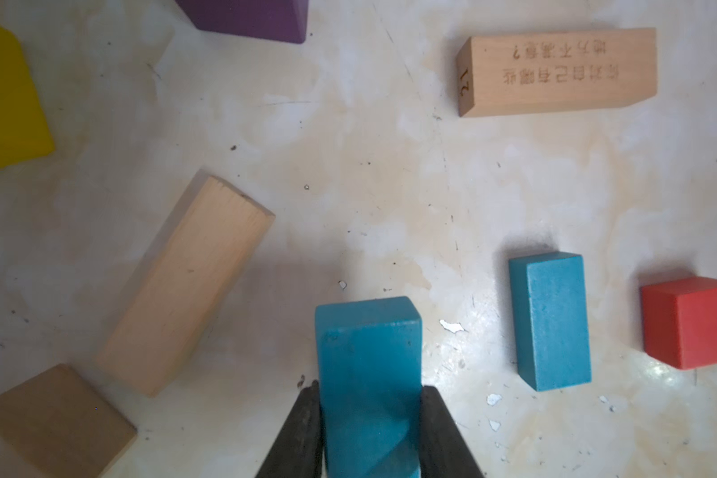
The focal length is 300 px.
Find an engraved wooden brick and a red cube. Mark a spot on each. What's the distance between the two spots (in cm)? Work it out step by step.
Engraved wooden brick: pixel (557, 70), depth ≈ 11.1 cm
Red cube: pixel (692, 323), depth ≈ 12.2 cm
Gap in the image plane ≈ 11.0 cm
Depth gap = 12.2 − 11.1 = 1.1 cm
Distance = √(gap in the image plane² + depth gap²) = √(11.0² + 1.1²) = 11.1 cm
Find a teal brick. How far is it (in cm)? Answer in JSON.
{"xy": [370, 347], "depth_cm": 7.7}
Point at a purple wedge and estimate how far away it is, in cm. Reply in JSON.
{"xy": [248, 5], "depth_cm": 9.6}
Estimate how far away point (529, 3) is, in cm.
12.2
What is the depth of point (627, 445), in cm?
13.7
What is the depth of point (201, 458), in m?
0.119
